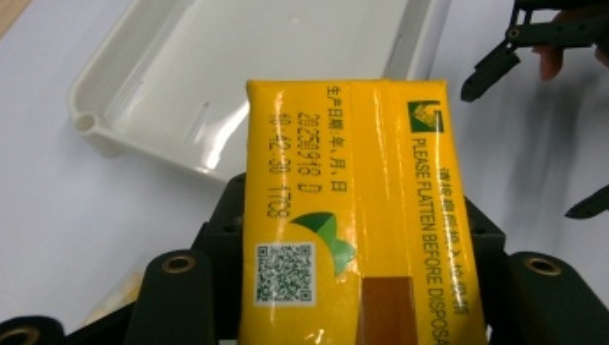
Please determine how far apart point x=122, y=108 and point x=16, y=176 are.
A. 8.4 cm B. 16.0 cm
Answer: A.
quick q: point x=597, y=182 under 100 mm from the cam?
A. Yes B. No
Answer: B.
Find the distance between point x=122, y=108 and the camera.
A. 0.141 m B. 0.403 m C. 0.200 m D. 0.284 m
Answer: D.
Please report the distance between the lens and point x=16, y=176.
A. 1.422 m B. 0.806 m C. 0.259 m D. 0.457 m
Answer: C.
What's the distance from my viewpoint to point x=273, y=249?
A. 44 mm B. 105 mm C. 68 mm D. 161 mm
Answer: C.
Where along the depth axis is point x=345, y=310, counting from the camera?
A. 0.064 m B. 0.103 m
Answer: A.
